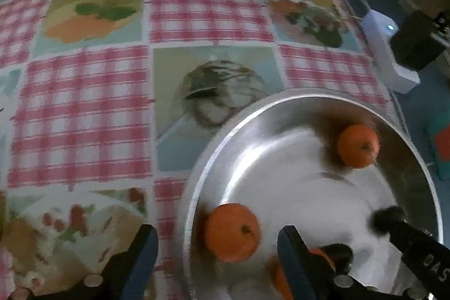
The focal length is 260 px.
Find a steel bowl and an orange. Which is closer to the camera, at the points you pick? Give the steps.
Steel bowl: pixel (273, 159), depth ≈ 19.8 cm
Orange: pixel (230, 229), depth ≈ 15.0 cm
Depths: 15.0 < 19.8
Closer: orange
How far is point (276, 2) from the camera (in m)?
0.267
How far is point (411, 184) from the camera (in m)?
0.196
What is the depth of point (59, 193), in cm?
16.7
